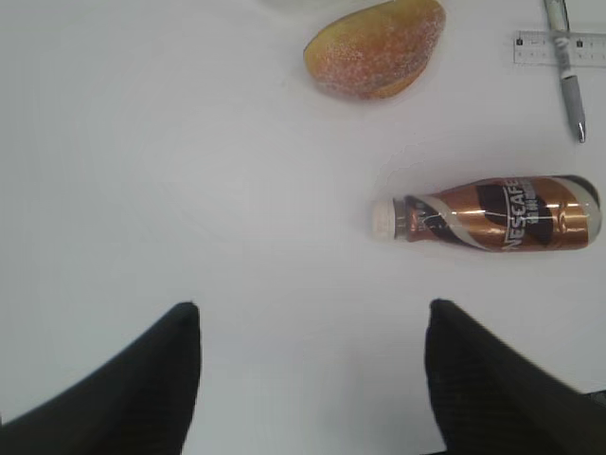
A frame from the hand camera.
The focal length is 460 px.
How much more forward travel do the fingers need to be level with the bottle?
roughly 8.5 inches
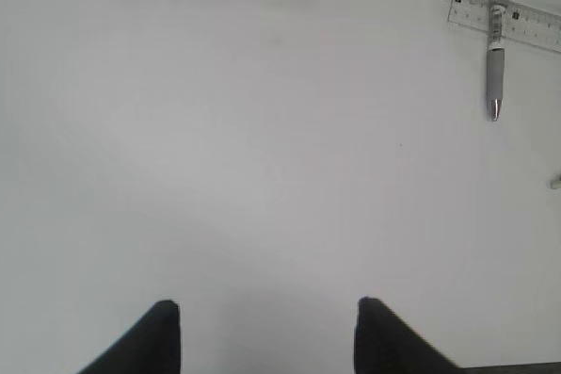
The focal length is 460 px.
How much more forward travel do the fingers need to be level with the ruler?
roughly 11.9 inches
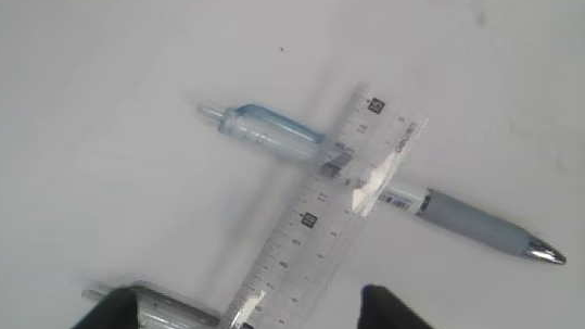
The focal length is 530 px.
How much more forward travel do the fingers need to be level with the ruler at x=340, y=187?
roughly 3.5 inches
